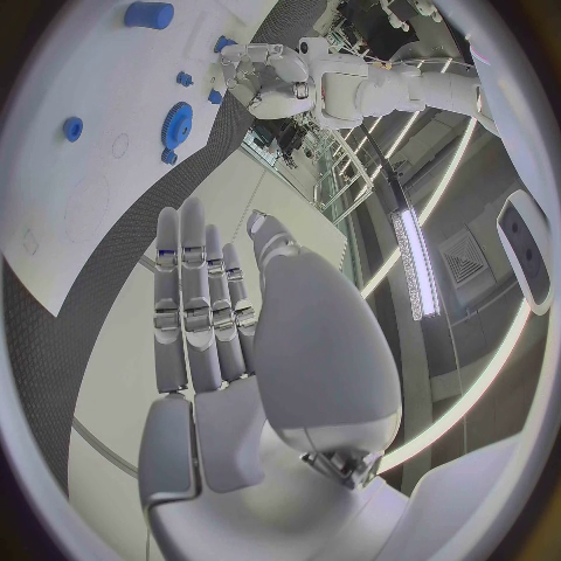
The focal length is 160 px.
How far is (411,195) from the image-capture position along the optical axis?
242.0 centimetres

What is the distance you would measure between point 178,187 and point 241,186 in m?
0.95

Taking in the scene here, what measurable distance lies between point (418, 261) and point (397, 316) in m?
2.00

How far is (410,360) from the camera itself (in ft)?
5.17

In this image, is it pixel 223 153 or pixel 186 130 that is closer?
pixel 186 130

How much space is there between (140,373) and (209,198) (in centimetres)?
104.3

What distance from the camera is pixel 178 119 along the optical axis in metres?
0.15

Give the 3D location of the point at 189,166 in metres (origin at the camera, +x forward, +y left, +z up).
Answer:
(0.320, 0.211, 0.225)

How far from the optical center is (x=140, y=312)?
0.65 m

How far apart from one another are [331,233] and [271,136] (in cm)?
116.7

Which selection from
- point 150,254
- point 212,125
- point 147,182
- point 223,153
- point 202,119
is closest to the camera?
point 147,182

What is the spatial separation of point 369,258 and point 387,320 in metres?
0.98

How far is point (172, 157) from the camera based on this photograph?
0.19 meters

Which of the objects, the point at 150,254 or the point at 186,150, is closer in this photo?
the point at 186,150

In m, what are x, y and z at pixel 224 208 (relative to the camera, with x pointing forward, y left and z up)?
(1.132, 0.386, 0.440)

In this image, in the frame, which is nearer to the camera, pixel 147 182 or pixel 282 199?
pixel 147 182

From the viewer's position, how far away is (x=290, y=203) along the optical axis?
1297 millimetres

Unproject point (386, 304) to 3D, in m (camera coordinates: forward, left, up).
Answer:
(2.146, -1.744, -0.302)

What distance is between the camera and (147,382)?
660mm

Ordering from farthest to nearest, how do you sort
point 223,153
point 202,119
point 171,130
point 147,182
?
point 223,153, point 202,119, point 147,182, point 171,130

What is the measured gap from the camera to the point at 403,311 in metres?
1.85

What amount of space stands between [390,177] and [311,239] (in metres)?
0.87

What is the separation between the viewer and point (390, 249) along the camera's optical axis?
222.1cm
